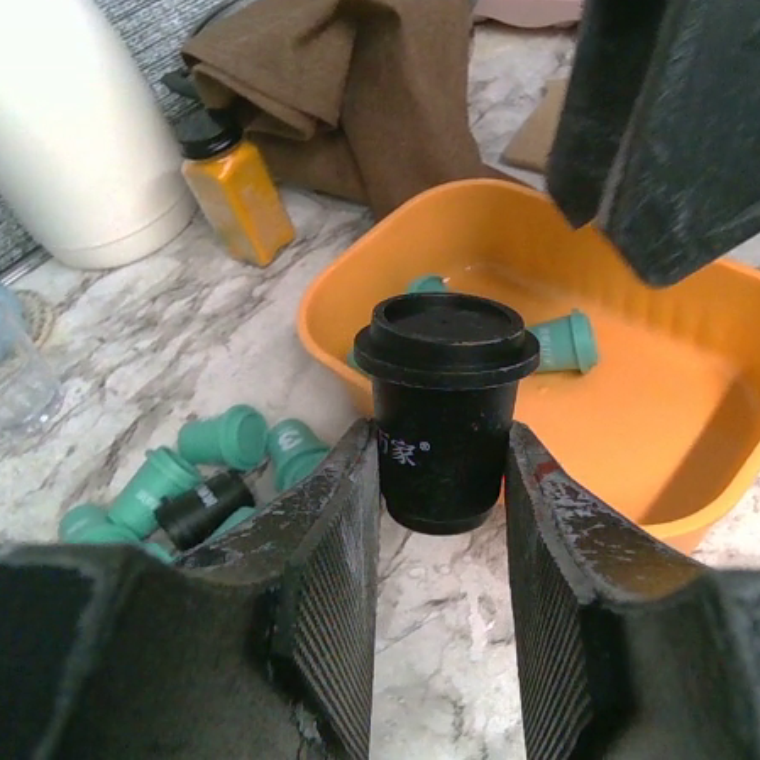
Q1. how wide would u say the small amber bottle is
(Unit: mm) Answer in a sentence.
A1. A gripper closing on the small amber bottle needs an opening of about 52 millimeters.

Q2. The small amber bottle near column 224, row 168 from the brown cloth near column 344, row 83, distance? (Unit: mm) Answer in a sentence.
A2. A straight line from the small amber bottle near column 224, row 168 to the brown cloth near column 344, row 83 would be 96 millimeters long.

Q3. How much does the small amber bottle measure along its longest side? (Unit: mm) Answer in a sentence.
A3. At full length, the small amber bottle measures close to 111 millimeters.

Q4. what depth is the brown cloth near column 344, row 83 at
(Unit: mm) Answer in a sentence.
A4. The brown cloth near column 344, row 83 lies at roughly 433 millimeters from the camera.

